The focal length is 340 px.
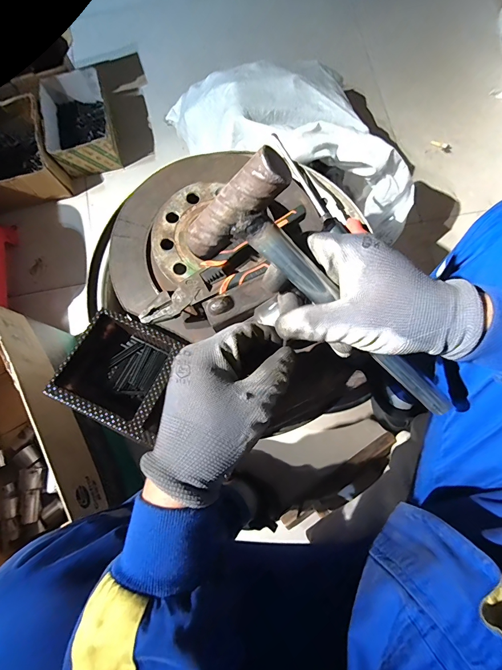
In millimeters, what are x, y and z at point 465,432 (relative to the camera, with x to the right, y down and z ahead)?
(224, 102, 350)

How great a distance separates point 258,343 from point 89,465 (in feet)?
1.40

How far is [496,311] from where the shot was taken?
0.23 meters

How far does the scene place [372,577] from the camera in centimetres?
26.7

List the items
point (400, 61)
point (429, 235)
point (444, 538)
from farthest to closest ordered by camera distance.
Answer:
point (400, 61)
point (429, 235)
point (444, 538)

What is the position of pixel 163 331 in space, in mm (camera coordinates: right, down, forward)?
(-106, -4, 404)

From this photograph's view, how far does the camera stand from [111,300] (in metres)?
0.44

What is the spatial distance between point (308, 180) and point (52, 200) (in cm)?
64.6

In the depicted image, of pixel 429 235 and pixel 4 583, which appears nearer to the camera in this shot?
pixel 4 583

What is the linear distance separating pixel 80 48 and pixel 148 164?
0.37m

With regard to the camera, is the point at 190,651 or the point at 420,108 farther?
the point at 420,108

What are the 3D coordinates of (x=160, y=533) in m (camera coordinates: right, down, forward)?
(-0.054, 0.119, 0.201)

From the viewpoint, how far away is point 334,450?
0.70 m

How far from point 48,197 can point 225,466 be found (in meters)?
0.81

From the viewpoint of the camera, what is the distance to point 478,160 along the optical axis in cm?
84.0

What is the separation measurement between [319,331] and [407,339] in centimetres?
5.7

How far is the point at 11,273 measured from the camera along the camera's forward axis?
740 mm

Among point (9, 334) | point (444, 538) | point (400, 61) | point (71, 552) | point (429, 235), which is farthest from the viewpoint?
point (400, 61)

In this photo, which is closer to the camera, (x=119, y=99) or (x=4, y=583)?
(x=4, y=583)

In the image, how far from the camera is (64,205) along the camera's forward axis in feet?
2.59

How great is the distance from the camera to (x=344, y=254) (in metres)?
0.22

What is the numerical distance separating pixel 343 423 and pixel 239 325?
564 mm

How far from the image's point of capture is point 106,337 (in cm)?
41.3
